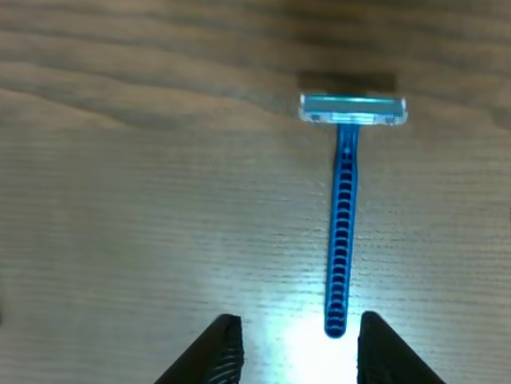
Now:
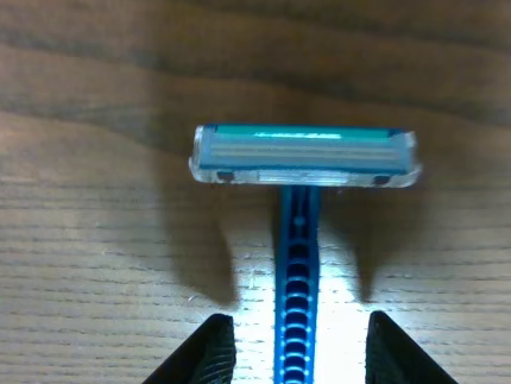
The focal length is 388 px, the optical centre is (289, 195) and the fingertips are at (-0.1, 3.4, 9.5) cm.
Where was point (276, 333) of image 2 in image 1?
[332, 215]
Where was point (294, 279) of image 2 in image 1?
[343, 182]
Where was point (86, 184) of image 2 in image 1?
[234, 131]
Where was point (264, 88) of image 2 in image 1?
[330, 81]
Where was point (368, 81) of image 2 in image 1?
[384, 77]
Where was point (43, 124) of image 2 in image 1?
[215, 99]
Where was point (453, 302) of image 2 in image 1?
[432, 207]
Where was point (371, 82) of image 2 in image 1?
[385, 78]
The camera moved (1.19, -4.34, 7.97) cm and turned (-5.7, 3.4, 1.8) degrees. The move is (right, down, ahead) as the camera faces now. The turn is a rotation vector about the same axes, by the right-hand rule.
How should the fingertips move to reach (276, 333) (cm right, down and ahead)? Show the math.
Same point in image 1: (332, 215)
Lens distortion: small
With the camera's turn undone = (332, 215) rotated by (5.7, -3.4, -1.8) degrees = (309, 175)
Shift in y = 175 - 333 = -158 px
Pixels from centre = 175 - 195 = -20 px
Depth = (focal length * move down - pixels from centre * move ahead) / shift = (388 * (-4.34) - (-20) * 7.97) / (-158) = (-1683.92 - (-159.4)) / (-158) = -1524.52 / (-158) = 9.6 cm
Right of the camera = (x - centre x) * depth / focal length = (276 - 289) * 9.6 / 388 = -0.3 cm
Down from the camera = (y - centre y) * depth / focal length = (333 - 195) * 9.6 / 388 = 3.4 cm
Offset = (right, down, depth) - fingertips = (-0.3, 3.4, 9.6) - (-0.1, 3.4, 9.5) = (-0.2, 0.0, 0.1) cm
Between the fingers? yes
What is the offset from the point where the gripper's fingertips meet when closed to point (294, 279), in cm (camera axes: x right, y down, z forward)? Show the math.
Same point in image 1: (343, 182)
Lens distortion: small
With the camera's turn undone = (343, 182) rotated by (5.7, -3.4, -1.8) degrees = (319, 142)
Shift in y = 142 - 279 = -137 px
Pixels from centre = 142 - 195 = -53 px
Depth = (focal length * move down - pixels from centre * move ahead) / shift = (388 * (-4.34) - (-53) * 7.97) / (-137) = (-1683.92 - (-422.41)) / (-137) = -1261.51 / (-137) = 9.2 cm
Right of the camera = (x - centre x) * depth / focal length = (294 - 289) * 9.2 / 388 = 0.1 cm
Down from the camera = (y - centre y) * depth / focal length = (279 - 195) * 9.2 / 388 = 2.0 cm
Offset = (right, down, depth) - fingertips = (0.1, 2.0, 9.2) - (-0.1, 3.4, 9.5) = (0.2, -1.4, -0.3) cm
Between the fingers? maybe
